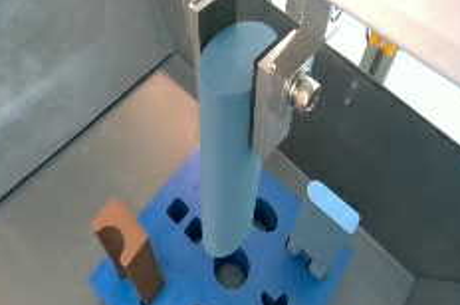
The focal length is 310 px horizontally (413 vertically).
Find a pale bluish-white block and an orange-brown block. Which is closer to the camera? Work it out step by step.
Pale bluish-white block: pixel (230, 169), depth ≈ 14.4 cm
Orange-brown block: pixel (129, 246), depth ≈ 27.3 cm
Compare the depths: 14.4 < 27.3
Answer: pale bluish-white block
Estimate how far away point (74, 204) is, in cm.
45.5
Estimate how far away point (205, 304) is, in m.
0.353
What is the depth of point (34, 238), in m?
0.432
